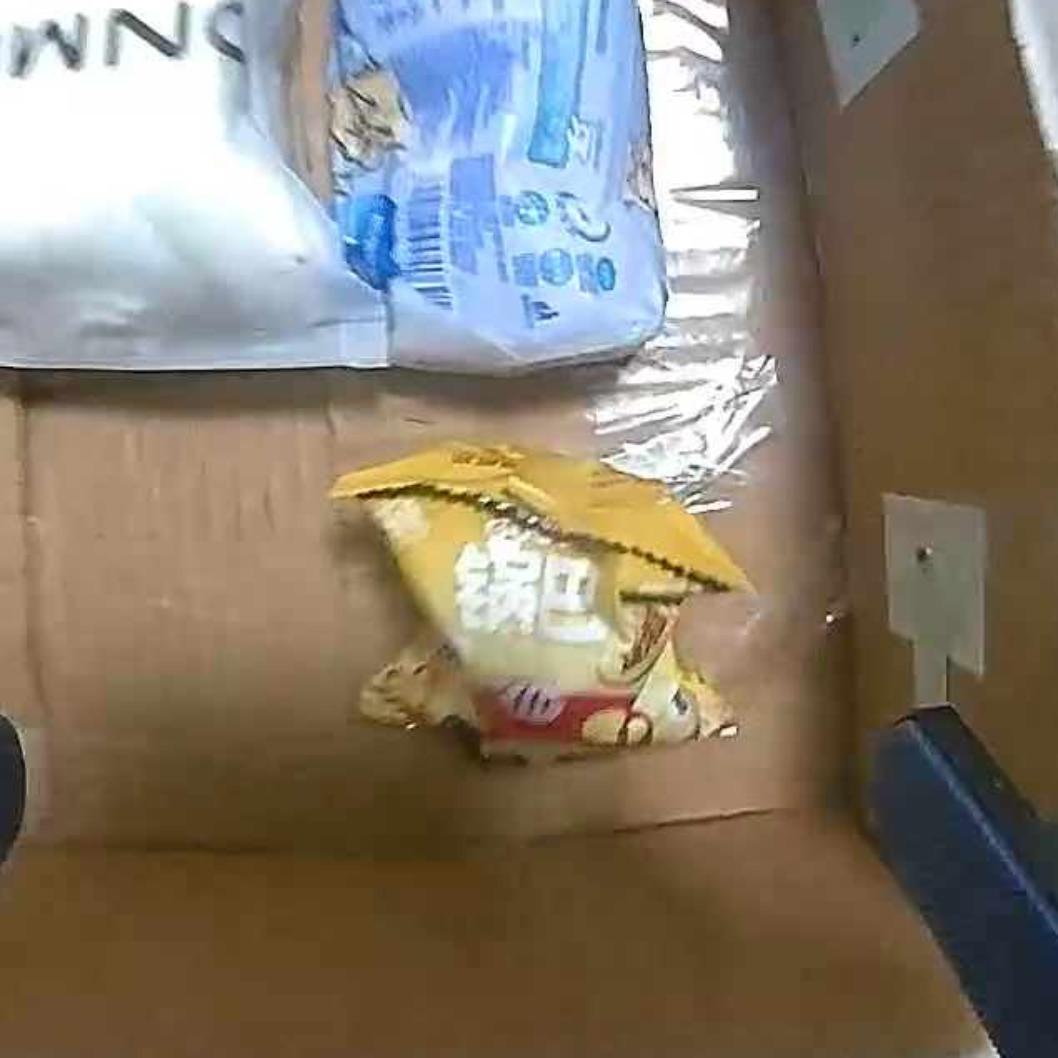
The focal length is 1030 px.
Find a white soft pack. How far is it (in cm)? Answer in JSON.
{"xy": [97, 149], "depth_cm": 18.6}
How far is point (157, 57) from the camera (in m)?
0.183
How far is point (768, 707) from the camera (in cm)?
22.3
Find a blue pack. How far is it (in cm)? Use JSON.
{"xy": [505, 157], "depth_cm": 18.7}
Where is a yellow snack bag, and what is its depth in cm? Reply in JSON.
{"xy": [555, 607], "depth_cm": 18.1}
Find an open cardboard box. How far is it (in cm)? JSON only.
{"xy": [938, 224], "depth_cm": 16.1}
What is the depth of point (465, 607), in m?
0.182
